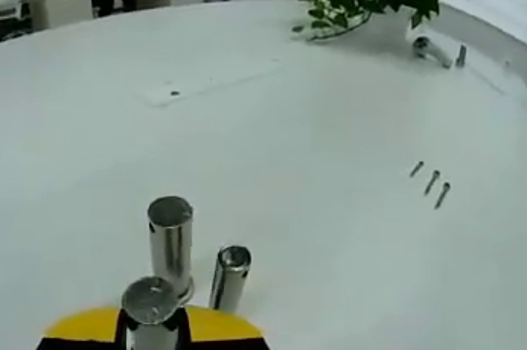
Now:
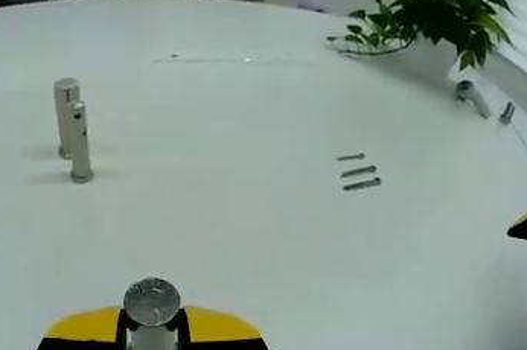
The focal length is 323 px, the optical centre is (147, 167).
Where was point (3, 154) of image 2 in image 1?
hidden
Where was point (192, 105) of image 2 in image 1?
[250, 159]
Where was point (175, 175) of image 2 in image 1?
[313, 270]
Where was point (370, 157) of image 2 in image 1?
[423, 159]
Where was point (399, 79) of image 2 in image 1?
[371, 55]
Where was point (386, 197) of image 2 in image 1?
[457, 198]
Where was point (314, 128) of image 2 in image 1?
[369, 146]
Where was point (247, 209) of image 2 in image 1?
[394, 276]
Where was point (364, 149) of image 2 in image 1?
[415, 153]
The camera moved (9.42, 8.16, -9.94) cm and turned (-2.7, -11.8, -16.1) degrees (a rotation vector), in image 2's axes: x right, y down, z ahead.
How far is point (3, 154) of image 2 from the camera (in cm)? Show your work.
Same point in image 1: hidden, so can't triangulate
Depth by eye ≈ 27.0 cm
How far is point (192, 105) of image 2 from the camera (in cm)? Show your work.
Same point in image 1: (250, 159)
Lens distortion: small
With the camera's turn undone = (250, 159) rotated by (2.7, 11.8, 16.1) degrees = (329, 184)
Shift in x = 329 - 192 = 137 px
Pixels from centre = 329 - 147 = 182 px
Depth = (focal length * move right - pixels from centre * move ahead) / shift = (323 * 9.42 - 182 * (-9.94)) / 137 = (3042.66 - (-1809.08)) / 137 = 4851.74 / 137 = 35.4 cm
